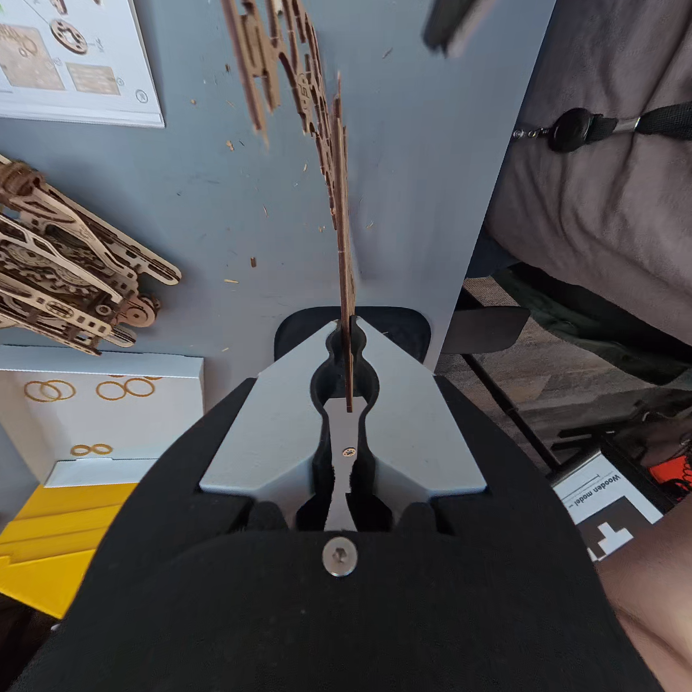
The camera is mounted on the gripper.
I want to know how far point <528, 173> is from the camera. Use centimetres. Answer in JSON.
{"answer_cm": 31.2}
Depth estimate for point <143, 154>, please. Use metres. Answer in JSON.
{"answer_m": 0.215}
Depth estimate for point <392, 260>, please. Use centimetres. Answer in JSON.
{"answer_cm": 30.4}
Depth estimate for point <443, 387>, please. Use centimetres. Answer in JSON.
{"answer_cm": 9.1}
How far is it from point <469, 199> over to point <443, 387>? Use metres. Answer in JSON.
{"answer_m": 0.258}
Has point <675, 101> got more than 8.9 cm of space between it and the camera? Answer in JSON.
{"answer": true}
